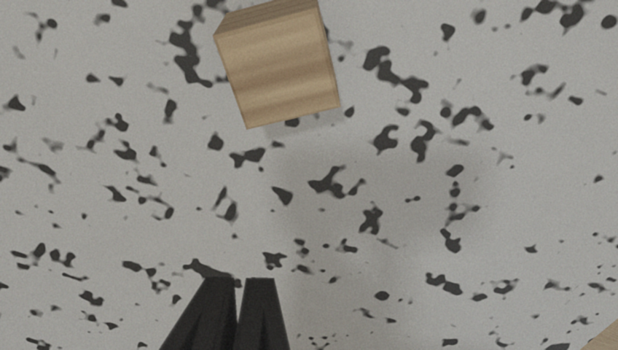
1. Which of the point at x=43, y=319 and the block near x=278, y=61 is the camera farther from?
The point at x=43, y=319
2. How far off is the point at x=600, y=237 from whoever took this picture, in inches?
7.6 in
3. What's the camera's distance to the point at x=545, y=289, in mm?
207 mm
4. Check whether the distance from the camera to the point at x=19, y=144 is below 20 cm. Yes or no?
Yes
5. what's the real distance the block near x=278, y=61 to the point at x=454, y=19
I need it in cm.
6.0 cm
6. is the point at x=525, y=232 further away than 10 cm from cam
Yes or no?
Yes
